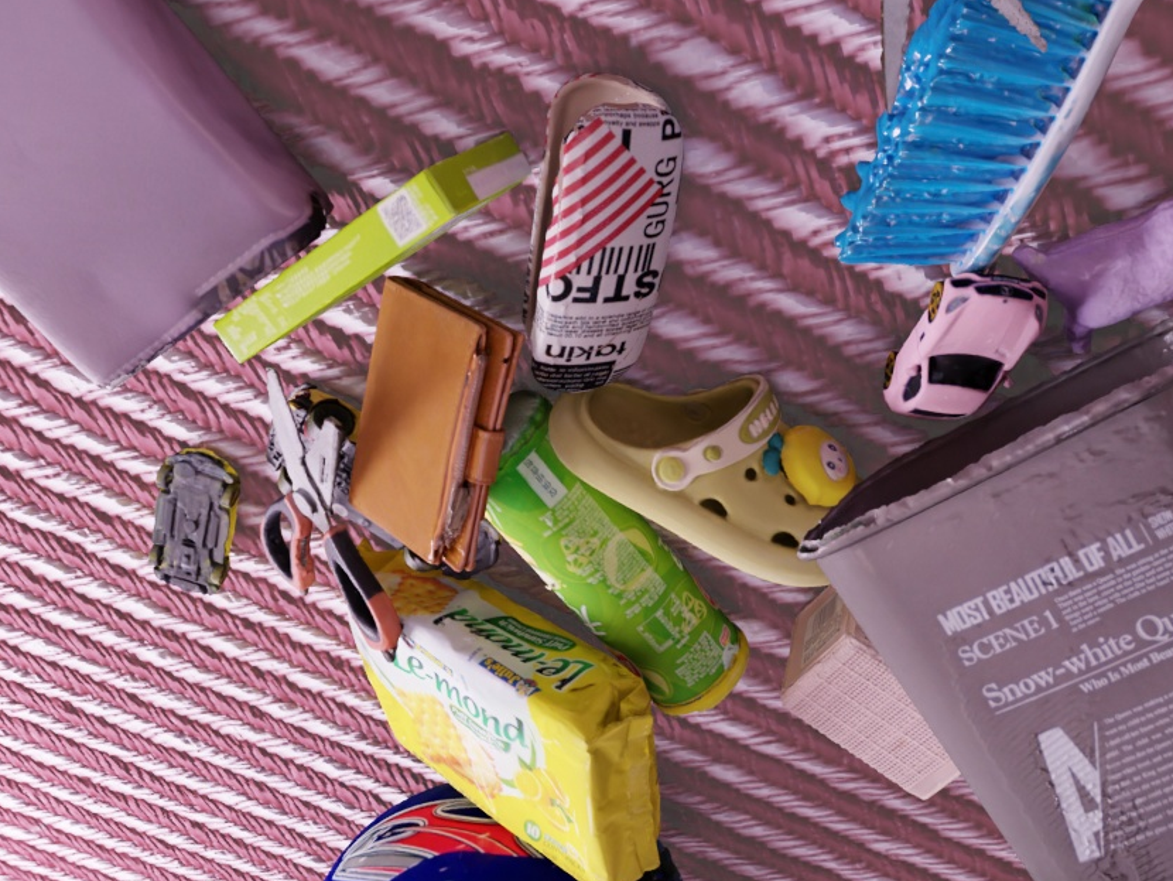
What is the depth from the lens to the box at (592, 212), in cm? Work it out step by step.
Opposite edges: (624, 77), (575, 391)
Actual size across the line of sight ≈ 15.7 cm
Size in pixels = √((624 - 575)² + (391 - 77)²) = 318 px
Focal length ≈ 1300 px
Distance = focal length · actual size / size in pixels = 1300 · 15.7 / 318 = 64.2 cm
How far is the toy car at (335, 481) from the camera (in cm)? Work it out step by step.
Opposite edges: (268, 371), (490, 568)
Actual size across the line of sight ≈ 17.6 cm
Size in pixels = √((490 - 268)² + (568 - 371)²) = 297 px
Distance = focal length · actual size / size in pixels = 1300 · 17.6 / 297 = 77.0 cm
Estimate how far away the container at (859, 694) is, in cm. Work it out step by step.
Opposite edges: (801, 610), (931, 798)
Actual size across the line of sight ≈ 13.6 cm
Size in pixels = √((931 - 801)² + (798 - 610)²) = 229 px
Distance = focal length · actual size / size in pixels = 1300 · 13.6 / 229 = 77.2 cm
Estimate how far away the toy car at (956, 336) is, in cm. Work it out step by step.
Opposite edges: (1008, 275), (923, 418)
Actual size across the line of sight ≈ 8.1 cm
Size in pixels = √((1008 - 923)² + (418 - 275)²) = 166 px
Distance = focal length · actual size / size in pixels = 1300 · 8.1 / 166 = 63.4 cm
